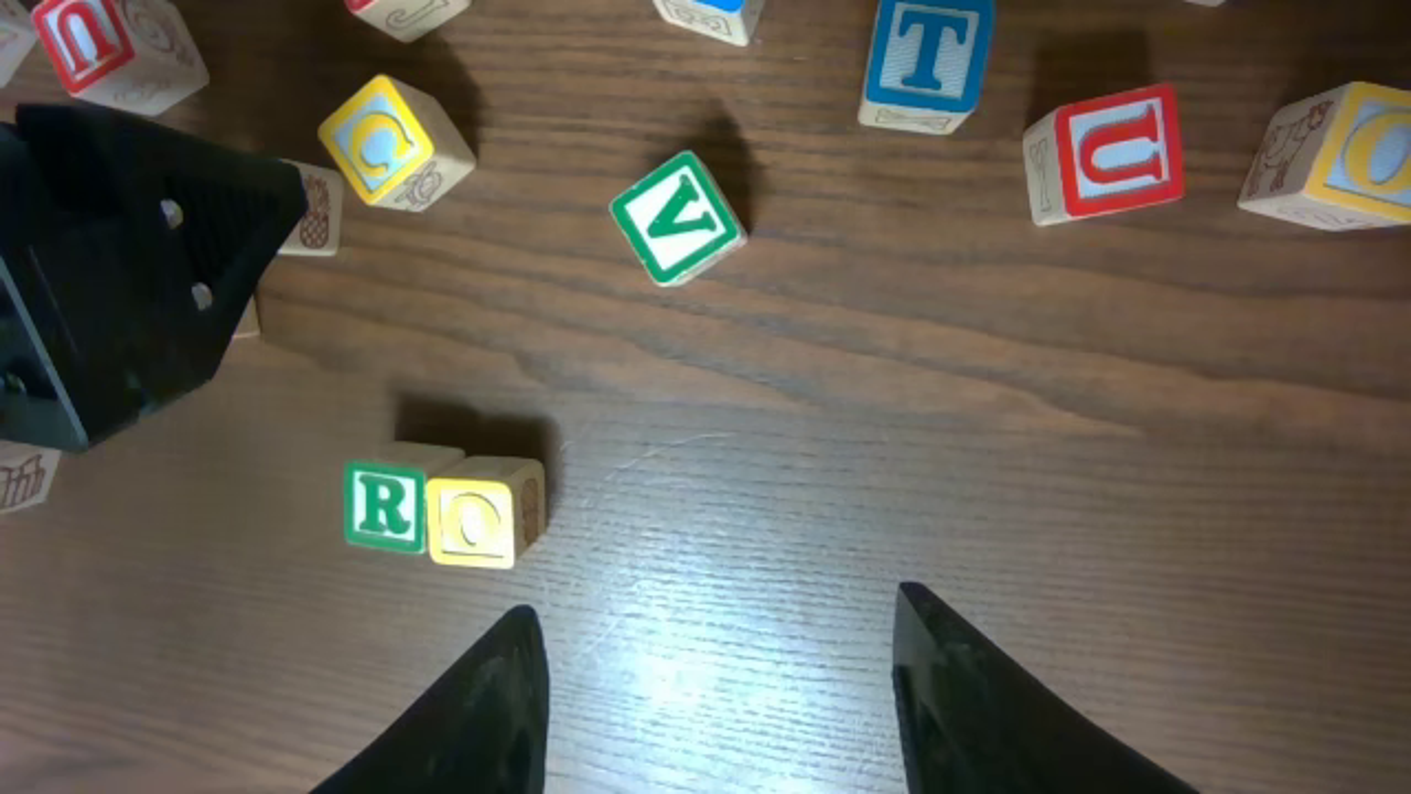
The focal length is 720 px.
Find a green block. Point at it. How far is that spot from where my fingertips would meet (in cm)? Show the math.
Where the fingertips would meet: pixel (697, 656), depth ≈ 9.5 cm
Green block: pixel (673, 217), depth ≈ 21.1 cm
Forward = object depth − fingertip depth = 21.1 − 9.5 = 11.6 cm
Right of the fingertips ≈ -0.7 cm
Down from the fingertips ≈ -8.7 cm
Straight-line distance = √(forward² + right² + down²) = √(11.6² + (-0.7)² + (-8.7)²) = 14.5 cm
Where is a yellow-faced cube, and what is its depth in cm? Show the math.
Location: (393, 142)
Edges: (351, 183), (442, 110)
Apparent span = √((442 − 351)² + (183 − 110)²) = 117 px
True span ≈ 3.8 cm
Depth = focal length × true span / apparent span = 720 × 3.8 / 117 = 23.4 cm
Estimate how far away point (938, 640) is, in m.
0.08
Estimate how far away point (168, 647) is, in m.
0.30
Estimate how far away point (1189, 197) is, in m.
0.21
